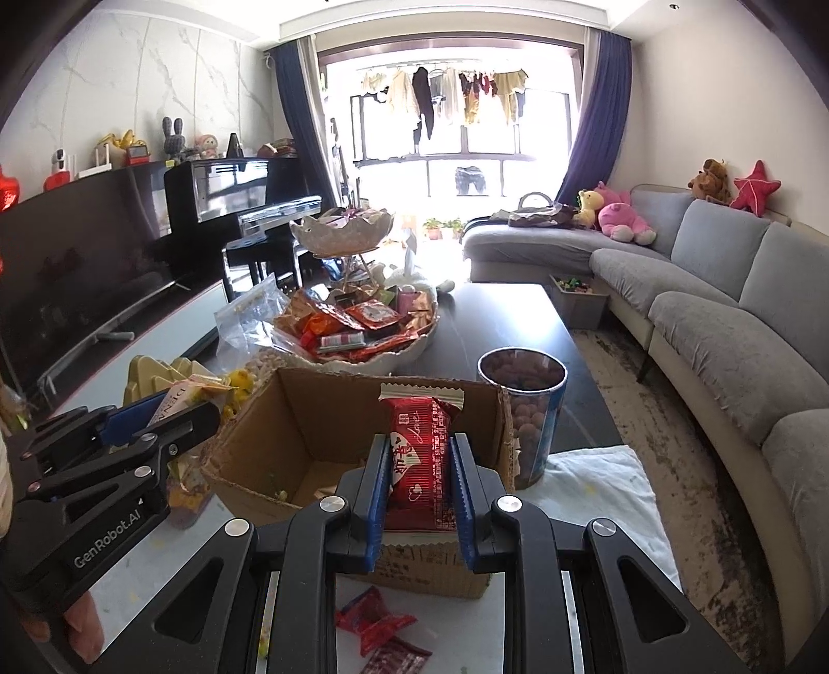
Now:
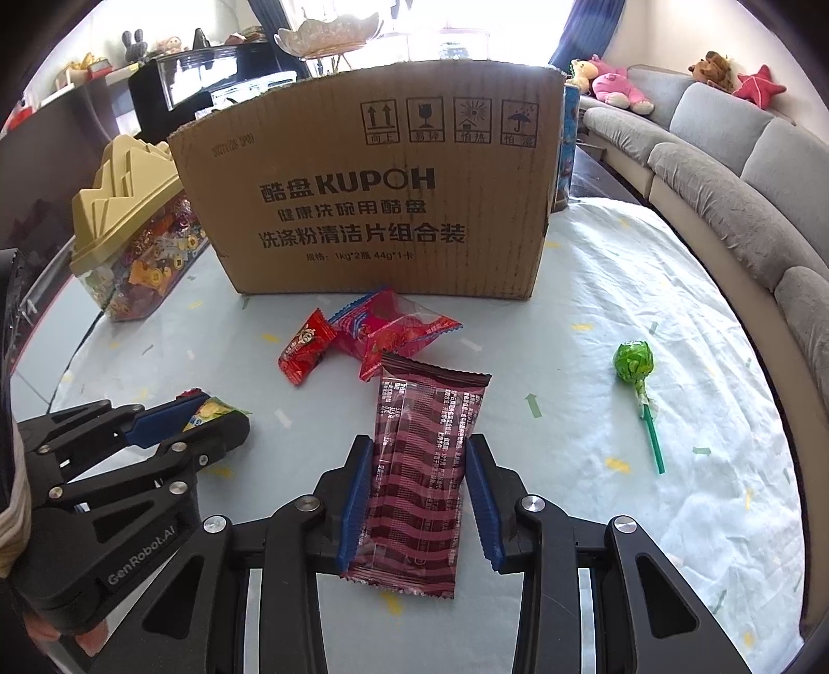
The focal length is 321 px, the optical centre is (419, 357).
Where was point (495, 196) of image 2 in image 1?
[451, 577]
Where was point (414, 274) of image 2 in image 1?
[397, 585]
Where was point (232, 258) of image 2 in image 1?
hidden
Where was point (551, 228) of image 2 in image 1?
hidden
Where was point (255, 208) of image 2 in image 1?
hidden
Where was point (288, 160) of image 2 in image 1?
hidden
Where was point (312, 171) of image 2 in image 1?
hidden
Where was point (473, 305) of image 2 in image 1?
[439, 602]
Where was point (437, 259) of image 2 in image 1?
[412, 585]
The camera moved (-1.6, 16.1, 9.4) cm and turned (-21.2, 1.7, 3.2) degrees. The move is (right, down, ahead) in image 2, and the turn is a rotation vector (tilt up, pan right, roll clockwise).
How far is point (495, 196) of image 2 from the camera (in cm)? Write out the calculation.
In image 1: (451, 577)
Lens distortion: too large to triangulate
Estimated depth ≈ 14.6 cm
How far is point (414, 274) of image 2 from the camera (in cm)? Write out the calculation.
In image 1: (397, 585)
Lens distortion: too large to triangulate
Estimated depth ≈ 20.0 cm
